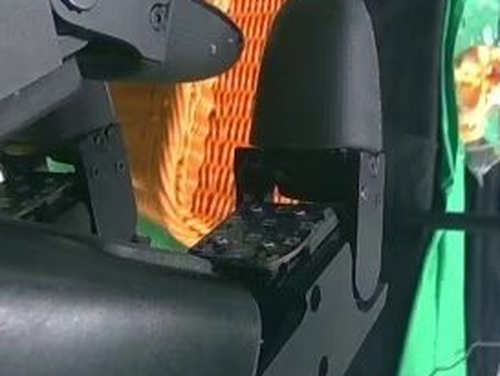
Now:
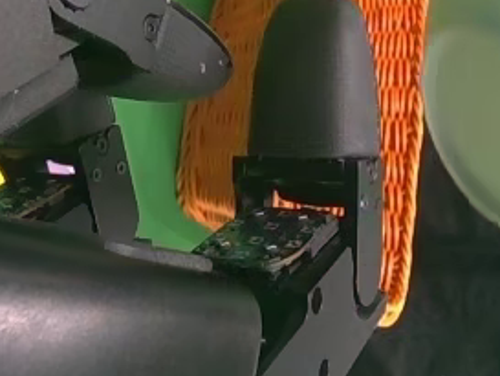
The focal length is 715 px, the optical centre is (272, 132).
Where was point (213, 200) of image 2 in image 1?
hidden
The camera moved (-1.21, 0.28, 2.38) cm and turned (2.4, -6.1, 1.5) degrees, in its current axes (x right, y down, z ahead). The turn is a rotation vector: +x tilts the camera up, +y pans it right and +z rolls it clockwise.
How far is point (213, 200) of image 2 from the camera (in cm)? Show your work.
In image 1: hidden, so can't triangulate
Estimated depth ~ 37.1 cm
